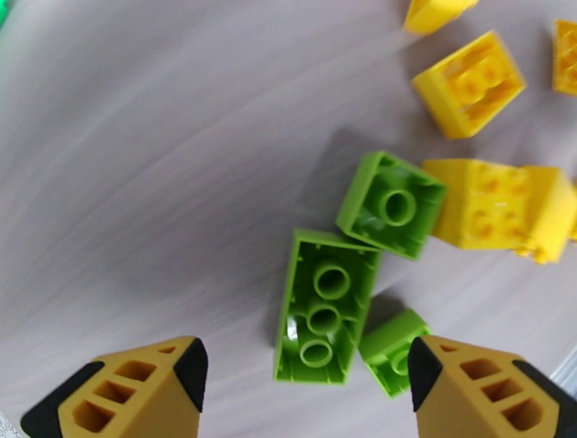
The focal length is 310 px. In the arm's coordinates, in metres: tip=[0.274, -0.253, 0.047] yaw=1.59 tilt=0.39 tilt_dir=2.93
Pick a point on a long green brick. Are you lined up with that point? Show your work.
Long green brick: pixel (324, 305)
Where the gripper would land: (296, 338)
Error right in the picture ≈ 0.009 m
Error up in the picture ≈ 0.015 m
Picture right, in the arm's axes = (cos(yaw), sin(yaw)) = (cos(1.59), sin(1.59)) = (-0.019, 1.000)
Picture up, in the arm's axes = (-sin(yaw), cos(yaw)) = (-1.000, -0.019)
Move = error right × picture right + error up × picture up = 0.009 × (-0.019, 1.000) + 0.015 × (-1.000, -0.019) = (-0.015, 0.009) m
New position = tip + move = (0.274, -0.253) + (-0.015, 0.009) = (0.259, -0.244) m
Length of the move = √((-0.015)² + 0.009²) = 0.017 m
Lined up (within 0.02 m)? 0.017 < 0.02, so yes
